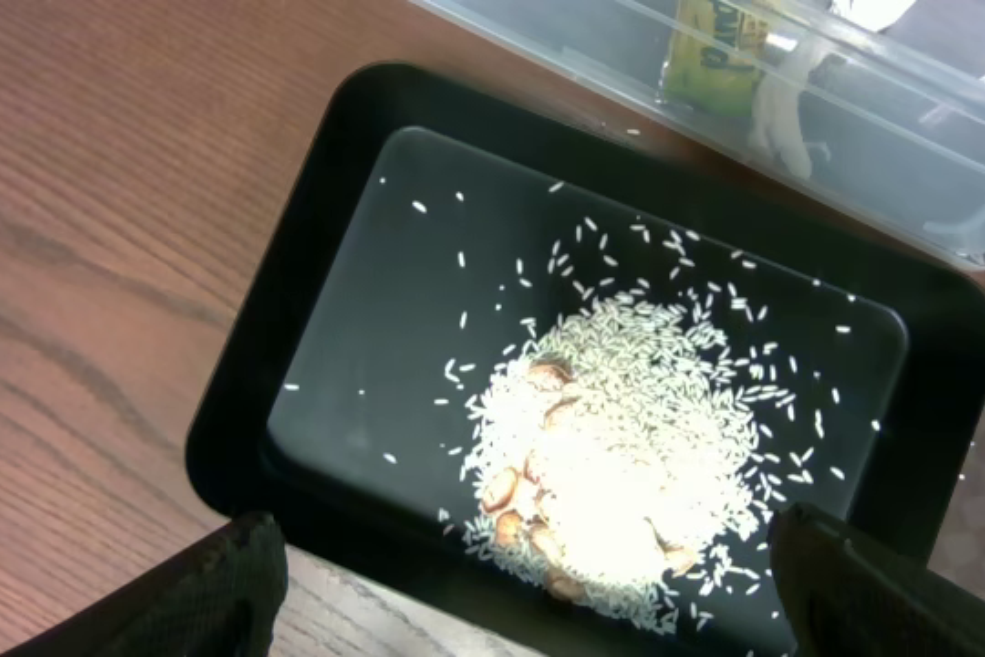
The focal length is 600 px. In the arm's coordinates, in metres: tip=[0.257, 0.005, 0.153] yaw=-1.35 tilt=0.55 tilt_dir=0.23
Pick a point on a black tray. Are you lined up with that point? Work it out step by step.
Black tray: pixel (301, 468)
Going straight down, the gripper lands at: (520, 442)
Offset right in the image ≈ -0.096 m
Offset up in the image ≈ -0.013 m
Image right, in the arm's axes = (cos(yaw), sin(yaw)) = (cos(-1.35), sin(-1.35)) = (0.219, -0.976)
Image up, in the arm's axes = (-sin(yaw), cos(yaw)) = (0.976, 0.219)
Move = offset right * image right + offset up * image up = -0.096 * (0.219, -0.976) + (-0.013) * (0.976, 0.219) = (-0.034, 0.091) m
Target = tip + move = (0.257, 0.005) + (-0.034, 0.091) = (0.223, 0.096) m
Distance to move = sqrt((-0.034)^2 + 0.091^2) = 0.097 m
Lined up (within 0.02 m)? 0.097 >= 0.02, so no
